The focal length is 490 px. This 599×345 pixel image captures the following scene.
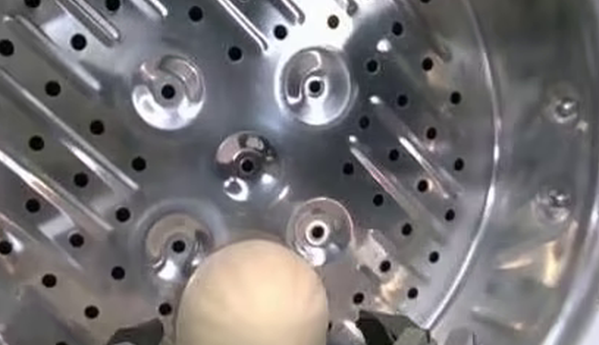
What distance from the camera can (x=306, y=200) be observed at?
0.815 ft

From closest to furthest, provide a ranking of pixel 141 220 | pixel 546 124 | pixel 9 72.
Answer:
1. pixel 9 72
2. pixel 141 220
3. pixel 546 124

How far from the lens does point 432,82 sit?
10.56 inches

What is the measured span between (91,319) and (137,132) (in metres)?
0.092

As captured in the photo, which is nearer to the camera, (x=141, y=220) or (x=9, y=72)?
(x=9, y=72)

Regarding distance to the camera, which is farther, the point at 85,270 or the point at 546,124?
the point at 546,124

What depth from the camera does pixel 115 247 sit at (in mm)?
218

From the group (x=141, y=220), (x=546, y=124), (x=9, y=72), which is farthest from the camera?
(x=546, y=124)

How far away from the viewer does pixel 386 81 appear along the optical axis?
10.19 inches

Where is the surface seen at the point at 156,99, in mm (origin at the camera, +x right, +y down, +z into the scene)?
(-66, -33, 218)

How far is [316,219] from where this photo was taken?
0.252 metres

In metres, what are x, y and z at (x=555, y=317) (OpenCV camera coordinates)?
(0.111, 0.064, 0.222)

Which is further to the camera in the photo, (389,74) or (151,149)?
(389,74)

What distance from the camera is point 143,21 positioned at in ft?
0.696

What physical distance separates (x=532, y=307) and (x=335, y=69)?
0.478 ft

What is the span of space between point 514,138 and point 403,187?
0.203 ft

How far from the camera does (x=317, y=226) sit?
0.253 metres

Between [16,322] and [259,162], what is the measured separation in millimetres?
137

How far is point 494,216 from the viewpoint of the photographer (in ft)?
0.912

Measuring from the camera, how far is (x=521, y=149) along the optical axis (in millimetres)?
267

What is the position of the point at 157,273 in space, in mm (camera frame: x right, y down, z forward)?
(-69, 49, 226)

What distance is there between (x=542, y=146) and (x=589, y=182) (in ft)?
0.101

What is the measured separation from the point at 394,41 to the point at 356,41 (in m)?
0.021
